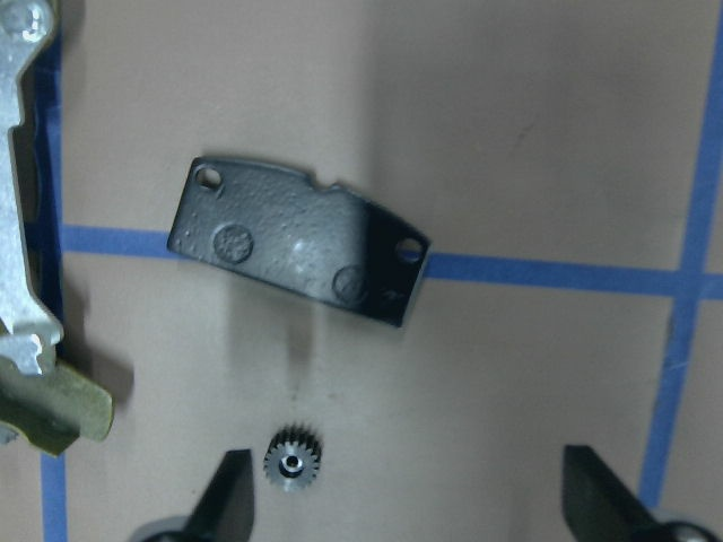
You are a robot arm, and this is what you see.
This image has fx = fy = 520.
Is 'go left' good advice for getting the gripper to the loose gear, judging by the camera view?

yes

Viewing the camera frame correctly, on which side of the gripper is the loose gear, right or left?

left

